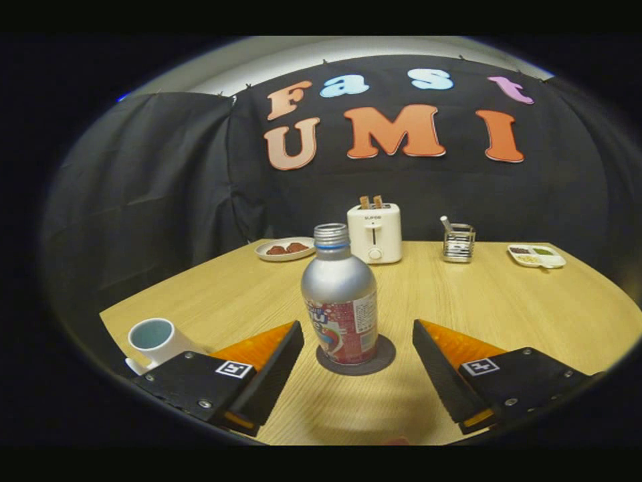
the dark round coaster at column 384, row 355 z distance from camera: 23.8 cm
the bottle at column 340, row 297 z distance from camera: 18.5 cm
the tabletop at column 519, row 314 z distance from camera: 22.8 cm
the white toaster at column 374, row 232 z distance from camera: 56.0 cm
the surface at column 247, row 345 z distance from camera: 10.4 cm
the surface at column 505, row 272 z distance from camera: 38.9 cm
